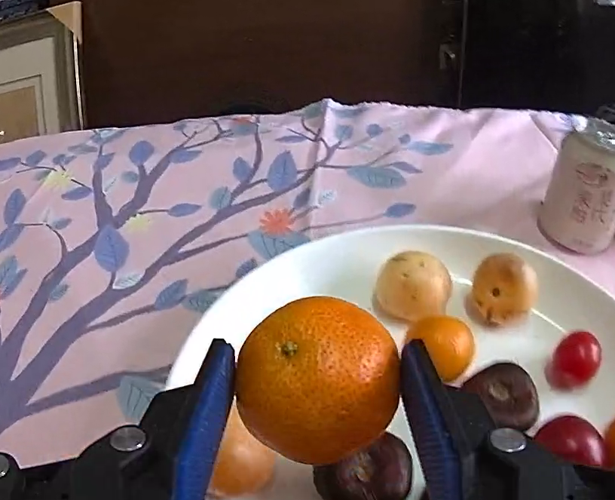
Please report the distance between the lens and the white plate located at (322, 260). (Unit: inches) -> It's roughly 11 inches from the lens.
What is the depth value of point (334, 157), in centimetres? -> It's roughly 41 centimetres from the lens.
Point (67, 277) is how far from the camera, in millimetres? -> It's roughly 298 millimetres from the lens.
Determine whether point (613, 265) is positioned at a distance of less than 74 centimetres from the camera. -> yep
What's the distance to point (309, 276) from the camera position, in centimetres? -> Point (309, 276) sits about 27 centimetres away.
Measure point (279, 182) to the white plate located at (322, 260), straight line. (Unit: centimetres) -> ~13 centimetres
